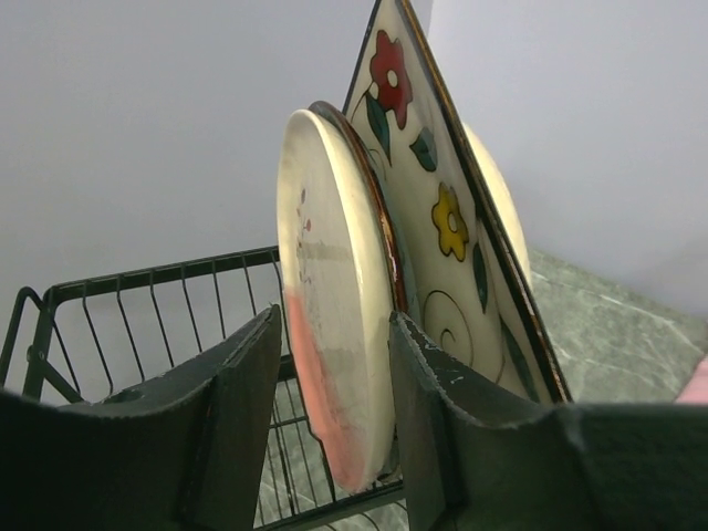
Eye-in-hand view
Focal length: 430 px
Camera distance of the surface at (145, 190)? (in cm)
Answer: Around 38 cm.
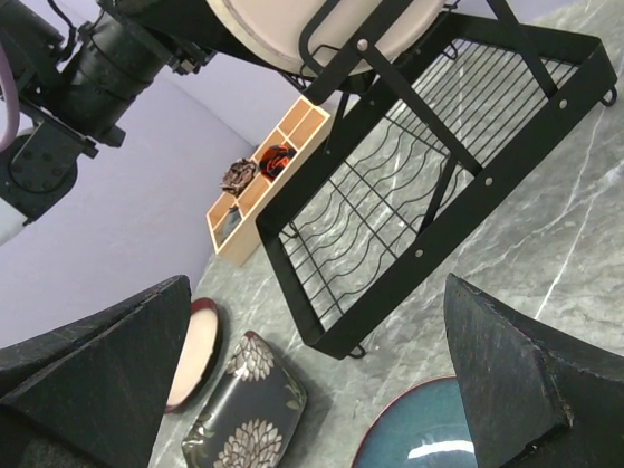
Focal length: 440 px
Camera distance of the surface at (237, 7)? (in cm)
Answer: Around 29 cm.
